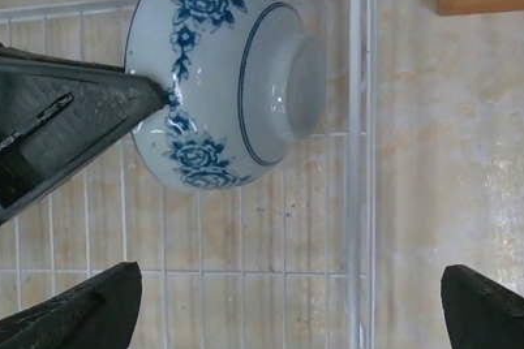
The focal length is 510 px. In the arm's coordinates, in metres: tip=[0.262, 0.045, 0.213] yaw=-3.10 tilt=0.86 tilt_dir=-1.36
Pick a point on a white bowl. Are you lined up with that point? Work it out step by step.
White bowl: pixel (218, 34)
Spot straight below the gripper: (351, 221)
Gap right in the picture ≈ -0.041 m
Gap up in the picture ≈ 0.085 m
Picture right, in the arm's axes = (cos(yaw), sin(yaw)) = (cos(-3.10), sin(-3.10)) = (-0.999, -0.042)
Picture up, in the arm's axes = (-sin(yaw), cos(yaw)) = (0.042, -0.999)
Move = gap right × picture right + gap up × picture up = -0.041 × (-0.999, -0.042) + 0.085 × (0.042, -0.999) = (0.045, -0.083) m
Goal = tip + move = (0.262, 0.045) + (0.045, -0.083) = (0.307, -0.038) m
Length of the move = √(0.045² + (-0.083)²) = 0.094 m
Lined up (within 0.02 m)? 0.094 ≥ 0.02, so no
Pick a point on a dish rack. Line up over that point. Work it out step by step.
Dish rack: pixel (256, 327)
Spot straight below the gripper: (351, 221)
Gap right in the picture ≈ -0.069 m
Gap up in the picture ≈ -0.078 m
Picture right, in the arm's axes = (cos(yaw), sin(yaw)) = (cos(-3.10), sin(-3.10)) = (-0.999, -0.042)
Picture up, in the arm's axes = (-sin(yaw), cos(yaw)) = (0.042, -0.999)
Move = gap right × picture right + gap up × picture up = -0.069 × (-0.999, -0.042) + (-0.078) × (0.042, -0.999) = (0.066, 0.081) m
Goal = tip + move = (0.262, 0.045) + (0.066, 0.081) = (0.328, 0.126) m
Length of the move = √(0.066² + 0.081²) = 0.104 m
Lined up before the move (within 0.02 m)? 0.104 ≥ 0.02, so no
